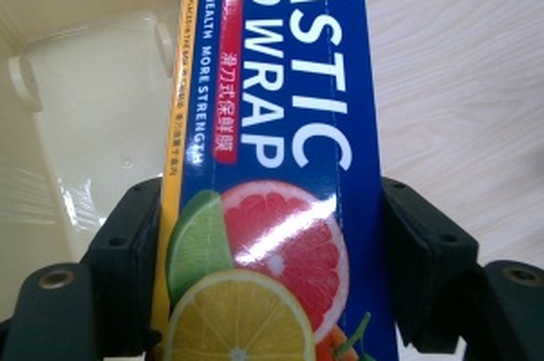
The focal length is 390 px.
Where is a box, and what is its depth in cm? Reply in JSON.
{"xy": [272, 275], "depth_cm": 8.2}
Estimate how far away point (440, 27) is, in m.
0.433
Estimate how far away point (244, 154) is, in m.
0.092
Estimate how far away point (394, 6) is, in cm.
43.0
